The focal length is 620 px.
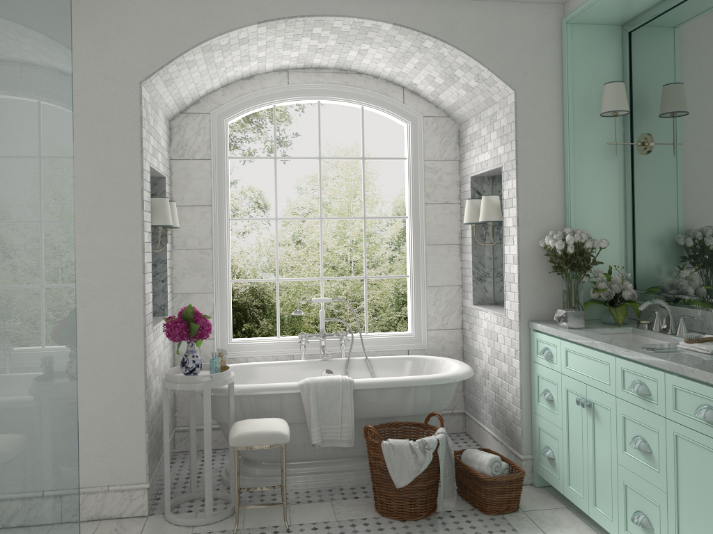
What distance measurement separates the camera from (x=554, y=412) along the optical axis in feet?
13.0

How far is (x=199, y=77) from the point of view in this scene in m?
4.59

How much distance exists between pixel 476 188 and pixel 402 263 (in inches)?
215

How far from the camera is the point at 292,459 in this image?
14.3 feet

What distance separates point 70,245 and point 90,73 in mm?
1682

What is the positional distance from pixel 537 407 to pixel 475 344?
3.38 ft

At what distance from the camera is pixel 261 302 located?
10.3 m

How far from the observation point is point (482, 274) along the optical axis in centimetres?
522

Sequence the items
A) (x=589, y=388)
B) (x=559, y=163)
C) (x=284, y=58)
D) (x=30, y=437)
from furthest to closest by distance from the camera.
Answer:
(x=284, y=58) > (x=559, y=163) > (x=589, y=388) > (x=30, y=437)

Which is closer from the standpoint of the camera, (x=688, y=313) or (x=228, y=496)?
(x=688, y=313)

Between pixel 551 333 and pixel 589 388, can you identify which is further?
pixel 551 333

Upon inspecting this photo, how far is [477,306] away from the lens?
201 inches

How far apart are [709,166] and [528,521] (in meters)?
2.36

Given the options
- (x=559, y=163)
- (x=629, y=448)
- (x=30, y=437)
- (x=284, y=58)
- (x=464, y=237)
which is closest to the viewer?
(x=30, y=437)

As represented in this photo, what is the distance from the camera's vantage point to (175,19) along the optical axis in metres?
3.95

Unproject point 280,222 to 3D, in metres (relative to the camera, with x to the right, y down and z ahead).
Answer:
(-1.26, -0.32, 10.31)

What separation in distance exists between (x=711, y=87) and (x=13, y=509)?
3.90 metres

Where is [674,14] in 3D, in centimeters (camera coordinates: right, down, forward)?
(197, -141, 382)

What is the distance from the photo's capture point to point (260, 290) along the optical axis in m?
10.2

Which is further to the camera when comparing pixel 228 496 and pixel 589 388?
pixel 228 496

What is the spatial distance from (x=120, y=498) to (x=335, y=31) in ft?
11.2

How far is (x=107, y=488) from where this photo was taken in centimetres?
385

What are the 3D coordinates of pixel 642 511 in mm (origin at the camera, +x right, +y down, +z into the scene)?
(1417, 1342, 3058)
